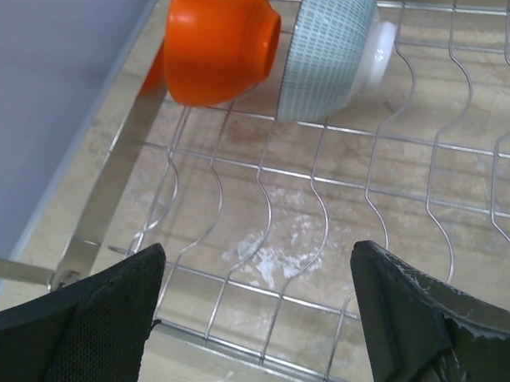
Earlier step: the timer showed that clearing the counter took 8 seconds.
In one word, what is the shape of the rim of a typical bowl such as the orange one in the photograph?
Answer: Round
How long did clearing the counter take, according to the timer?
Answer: 8 seconds
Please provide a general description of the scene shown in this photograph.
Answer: The photograph looks down into a metal wire rack standing on a mottled beige surface. An orange bowl and a pale blue-green textured piece of crockery rest on their sides near the top of the view. Two black gripper fingers extend into the picture from the bottom corners.
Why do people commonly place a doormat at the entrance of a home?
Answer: A doormat allows people to wipe dirt and moisture from their shoes before entering.
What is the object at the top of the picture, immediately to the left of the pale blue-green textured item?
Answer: It is a glossy orange bowl.
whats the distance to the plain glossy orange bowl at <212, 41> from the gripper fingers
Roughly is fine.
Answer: Approximately 13 cm.
